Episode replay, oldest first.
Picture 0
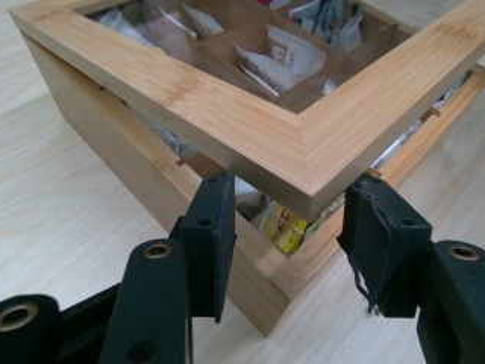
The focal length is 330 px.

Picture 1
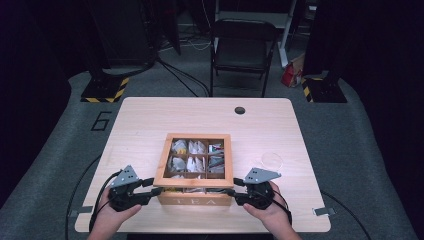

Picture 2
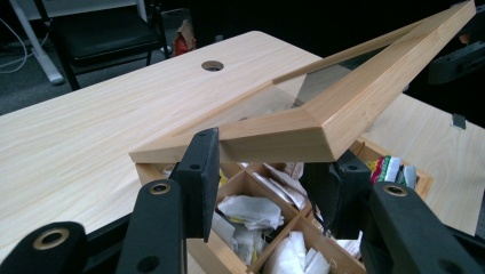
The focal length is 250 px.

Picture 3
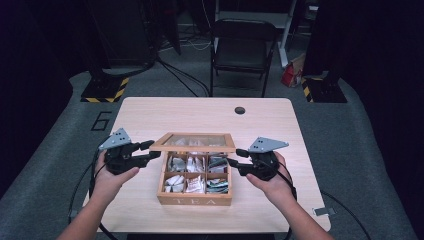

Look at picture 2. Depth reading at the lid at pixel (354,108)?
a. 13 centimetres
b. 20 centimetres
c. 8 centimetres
c
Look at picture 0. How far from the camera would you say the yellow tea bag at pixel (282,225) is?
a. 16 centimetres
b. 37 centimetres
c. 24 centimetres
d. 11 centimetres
a
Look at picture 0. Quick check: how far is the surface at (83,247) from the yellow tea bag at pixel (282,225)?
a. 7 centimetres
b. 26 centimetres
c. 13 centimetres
c
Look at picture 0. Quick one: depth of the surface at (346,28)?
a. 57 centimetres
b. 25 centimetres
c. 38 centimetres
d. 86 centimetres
b
